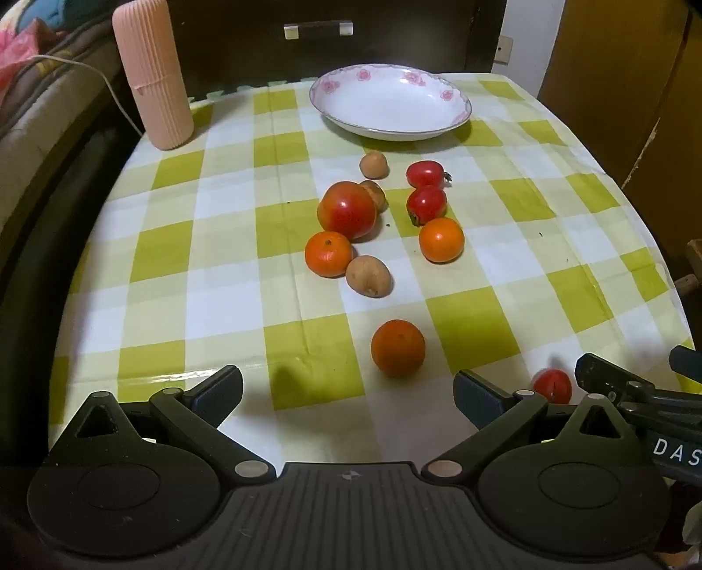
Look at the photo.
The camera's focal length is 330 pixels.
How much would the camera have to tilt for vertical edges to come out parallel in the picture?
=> 58 degrees
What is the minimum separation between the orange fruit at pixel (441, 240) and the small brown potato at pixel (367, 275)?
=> 35mm
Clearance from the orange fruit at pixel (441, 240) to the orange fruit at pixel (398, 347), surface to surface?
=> 65mm
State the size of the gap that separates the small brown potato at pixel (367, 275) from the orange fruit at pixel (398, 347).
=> 28mm
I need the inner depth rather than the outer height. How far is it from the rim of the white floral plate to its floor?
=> 29mm
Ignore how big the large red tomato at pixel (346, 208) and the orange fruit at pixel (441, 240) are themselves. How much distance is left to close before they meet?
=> 33mm
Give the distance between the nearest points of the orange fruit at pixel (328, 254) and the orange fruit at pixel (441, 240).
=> 50mm
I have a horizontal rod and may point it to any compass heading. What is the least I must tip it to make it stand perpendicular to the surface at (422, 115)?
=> 83 degrees
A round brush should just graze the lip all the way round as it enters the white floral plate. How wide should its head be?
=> 172mm
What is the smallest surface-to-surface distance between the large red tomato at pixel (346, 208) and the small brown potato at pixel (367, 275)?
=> 26mm
